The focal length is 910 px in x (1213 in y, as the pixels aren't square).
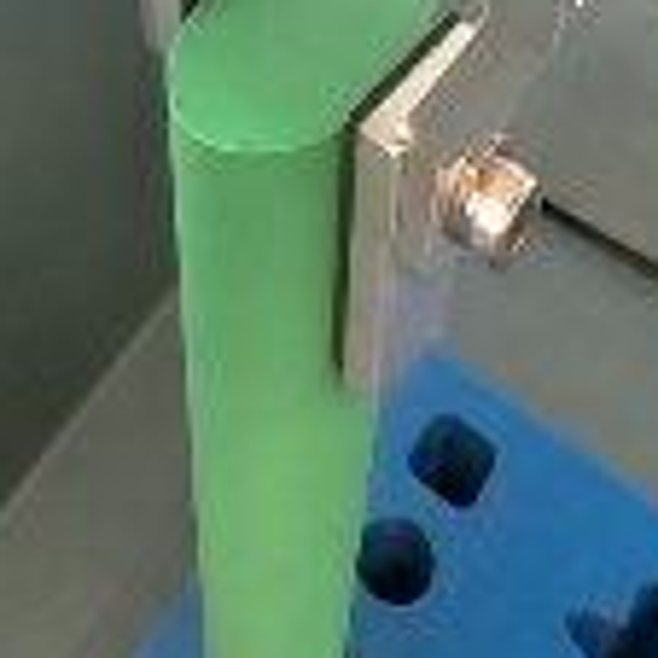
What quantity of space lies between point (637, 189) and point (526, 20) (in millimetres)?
305

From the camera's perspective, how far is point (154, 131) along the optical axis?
351mm

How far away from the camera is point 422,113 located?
0.367 feet

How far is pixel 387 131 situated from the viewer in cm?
11.1

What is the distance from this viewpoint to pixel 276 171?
11.2cm

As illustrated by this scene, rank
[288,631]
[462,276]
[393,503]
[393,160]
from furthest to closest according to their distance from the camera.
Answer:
[462,276] → [393,503] → [288,631] → [393,160]

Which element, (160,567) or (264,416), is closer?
(264,416)

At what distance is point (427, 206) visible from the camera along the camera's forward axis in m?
0.115

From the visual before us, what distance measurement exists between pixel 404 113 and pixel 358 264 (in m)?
0.017

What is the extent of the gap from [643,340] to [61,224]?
232mm

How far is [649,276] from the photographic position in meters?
0.398

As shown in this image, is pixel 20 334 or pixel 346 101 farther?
pixel 20 334

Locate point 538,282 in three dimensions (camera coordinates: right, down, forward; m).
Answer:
(0.087, -0.014, 0.392)

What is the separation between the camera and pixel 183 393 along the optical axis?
1.146 ft

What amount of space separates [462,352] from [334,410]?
23.2cm

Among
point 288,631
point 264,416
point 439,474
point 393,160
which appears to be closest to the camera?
point 393,160

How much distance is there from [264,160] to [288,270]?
15 mm

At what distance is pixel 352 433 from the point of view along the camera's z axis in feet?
0.492

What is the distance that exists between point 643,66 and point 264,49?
12.07 inches

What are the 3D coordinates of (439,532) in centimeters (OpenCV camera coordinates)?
(3.2, 4.5, 26.6)

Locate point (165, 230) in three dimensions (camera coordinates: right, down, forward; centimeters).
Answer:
(-6.6, -2.9, 36.7)

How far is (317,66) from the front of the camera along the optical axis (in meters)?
0.119

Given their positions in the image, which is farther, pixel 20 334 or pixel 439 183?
pixel 20 334
